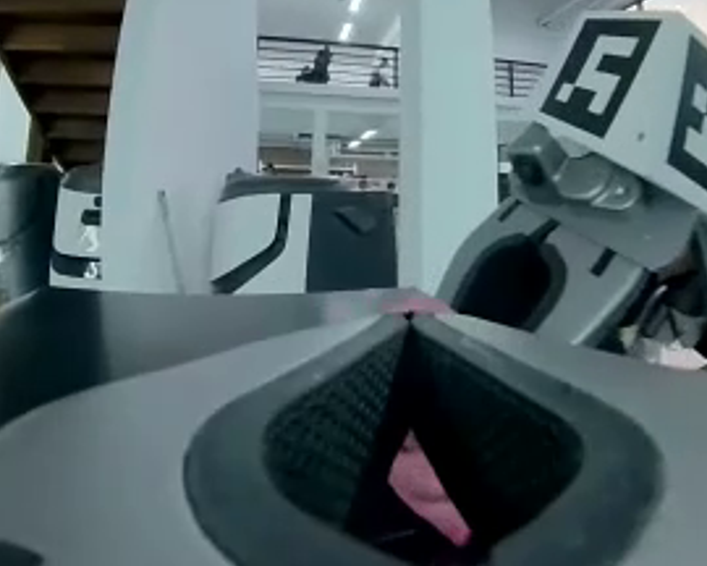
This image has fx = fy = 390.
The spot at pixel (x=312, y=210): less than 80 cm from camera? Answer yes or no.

no

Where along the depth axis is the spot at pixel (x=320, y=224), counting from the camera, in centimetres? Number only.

140.8

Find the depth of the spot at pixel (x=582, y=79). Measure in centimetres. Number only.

13.1

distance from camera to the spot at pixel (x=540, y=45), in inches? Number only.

235.9

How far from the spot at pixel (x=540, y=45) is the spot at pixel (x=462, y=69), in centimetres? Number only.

712.5

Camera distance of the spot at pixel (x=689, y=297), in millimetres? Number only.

147

